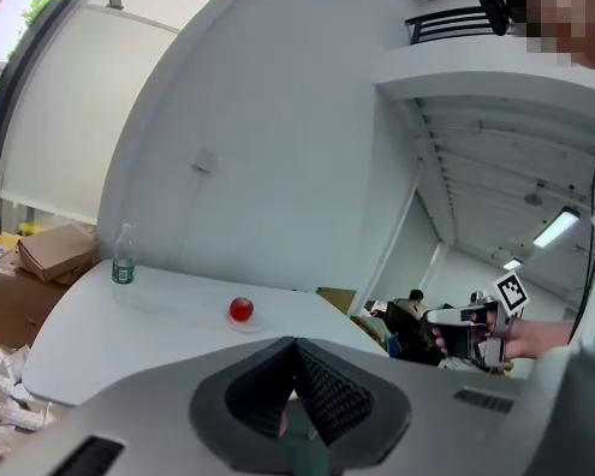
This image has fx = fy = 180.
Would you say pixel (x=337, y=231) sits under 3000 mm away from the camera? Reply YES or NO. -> YES.
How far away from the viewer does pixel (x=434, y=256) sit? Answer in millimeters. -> 4621 mm.
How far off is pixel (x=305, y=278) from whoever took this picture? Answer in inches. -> 50.1 in.
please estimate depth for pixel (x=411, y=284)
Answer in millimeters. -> 3817 mm.
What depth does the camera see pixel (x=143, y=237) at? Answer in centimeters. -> 62.4 cm.
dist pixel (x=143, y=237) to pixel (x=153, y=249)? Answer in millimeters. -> 67 mm.
